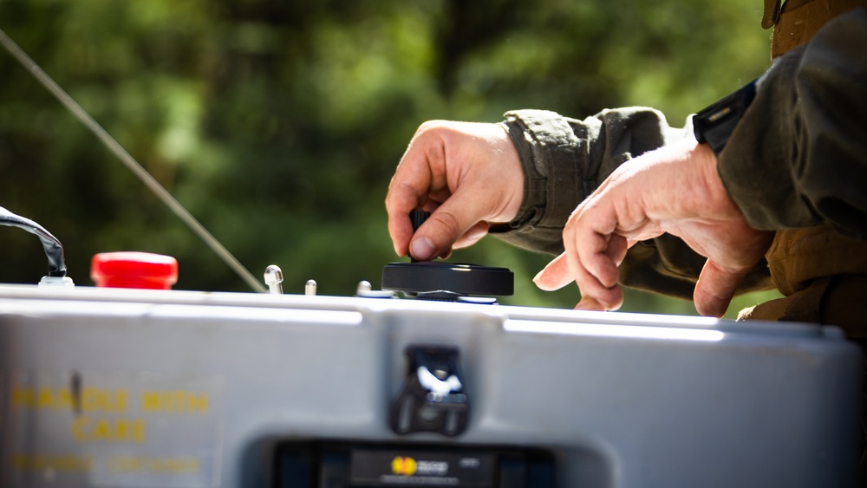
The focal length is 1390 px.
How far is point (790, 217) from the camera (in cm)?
97.2
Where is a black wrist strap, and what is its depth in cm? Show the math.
Position in the image: (722, 118)
Edge pixels: (700, 141), (755, 80)
Size in the image = sqrt((755 - 700)**2 + (141 - 80)**2) = 82 px
Physical size ~ 5.8 cm
Distance = focal length * physical size / size in the image = 1390 * 5.8 / 82 = 98.3 cm
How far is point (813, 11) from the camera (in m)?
1.23
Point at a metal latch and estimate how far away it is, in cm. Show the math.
Position in the image: (431, 393)
Edge pixels: (426, 431), (437, 346)
Size in the image = sqrt((437 - 426)**2 + (431 - 346)**2) = 86 px
Physical size ~ 5.1 cm
Distance = focal length * physical size / size in the image = 1390 * 5.1 / 86 = 82.4 cm
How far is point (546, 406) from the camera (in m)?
0.85
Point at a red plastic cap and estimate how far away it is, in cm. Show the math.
Position in the image: (133, 270)
Edge pixels: (90, 268), (177, 272)
Size in the image = sqrt((177 - 90)**2 + (272 - 268)**2) = 87 px
Physical size ~ 6.2 cm
Distance = focal length * physical size / size in the image = 1390 * 6.2 / 87 = 99.1 cm
